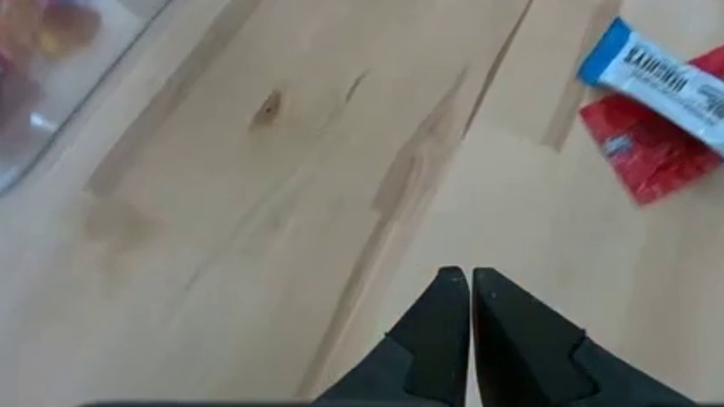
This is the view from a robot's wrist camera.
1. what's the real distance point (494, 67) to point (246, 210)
13.4 cm
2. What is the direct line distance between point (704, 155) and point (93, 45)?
29.0 cm
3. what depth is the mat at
not visible
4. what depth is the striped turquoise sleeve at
no striped turquoise sleeve in view
